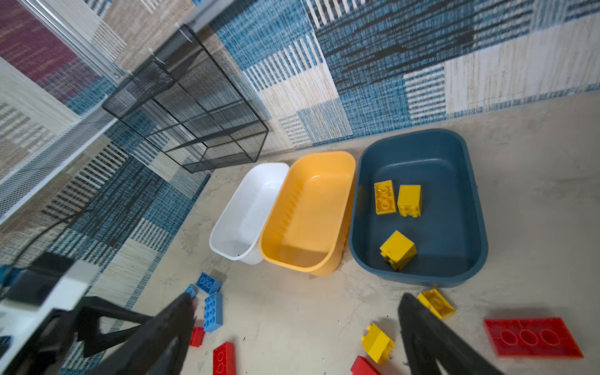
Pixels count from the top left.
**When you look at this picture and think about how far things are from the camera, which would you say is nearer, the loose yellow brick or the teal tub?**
It looks like the loose yellow brick is nearer.

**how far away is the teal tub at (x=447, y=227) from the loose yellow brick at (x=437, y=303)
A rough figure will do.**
Straight line: 4 inches.

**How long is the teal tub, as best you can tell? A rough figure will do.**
About 10 inches, I think.

